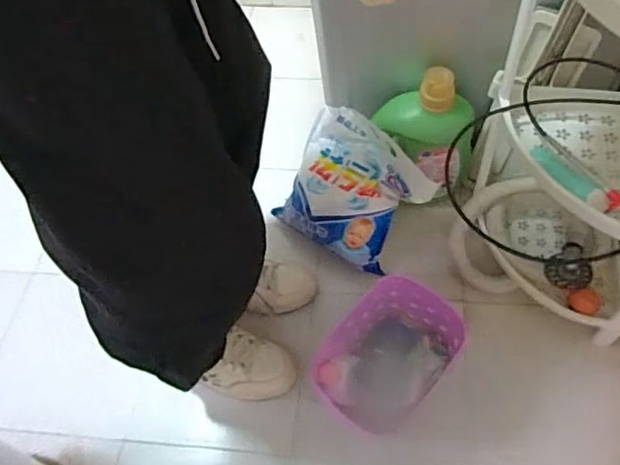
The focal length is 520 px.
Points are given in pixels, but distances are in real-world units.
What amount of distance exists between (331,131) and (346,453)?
1.961 ft

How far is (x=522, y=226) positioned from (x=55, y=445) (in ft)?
3.19

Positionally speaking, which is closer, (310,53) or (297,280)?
(297,280)

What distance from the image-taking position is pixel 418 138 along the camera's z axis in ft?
3.18

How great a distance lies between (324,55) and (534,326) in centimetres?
66.5

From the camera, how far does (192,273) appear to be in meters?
0.54

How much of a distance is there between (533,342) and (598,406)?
15.0 cm

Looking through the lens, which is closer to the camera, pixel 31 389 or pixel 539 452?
pixel 539 452

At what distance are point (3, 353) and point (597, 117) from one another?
3.844 ft

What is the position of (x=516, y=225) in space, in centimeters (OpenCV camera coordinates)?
(42.4, -1.5, 104.4)

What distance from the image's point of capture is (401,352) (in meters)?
0.97

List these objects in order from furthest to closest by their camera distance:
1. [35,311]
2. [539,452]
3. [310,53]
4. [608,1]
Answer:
[310,53] > [35,311] > [539,452] > [608,1]

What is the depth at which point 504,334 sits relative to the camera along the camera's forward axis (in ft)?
3.33

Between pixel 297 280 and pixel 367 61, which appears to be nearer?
pixel 367 61

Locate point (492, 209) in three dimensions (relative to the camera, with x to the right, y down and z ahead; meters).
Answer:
(0.358, -0.046, 0.998)

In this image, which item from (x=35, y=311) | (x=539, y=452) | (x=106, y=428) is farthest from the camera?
(x=35, y=311)

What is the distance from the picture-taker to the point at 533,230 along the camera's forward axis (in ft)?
3.38

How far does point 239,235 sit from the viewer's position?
0.56 meters

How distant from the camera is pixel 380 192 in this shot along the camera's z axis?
997 mm

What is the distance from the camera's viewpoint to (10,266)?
120.1 cm

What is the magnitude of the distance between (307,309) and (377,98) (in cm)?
44.6

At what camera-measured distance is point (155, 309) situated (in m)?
0.56

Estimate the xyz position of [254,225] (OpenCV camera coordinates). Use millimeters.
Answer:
(-59, -8, 581)
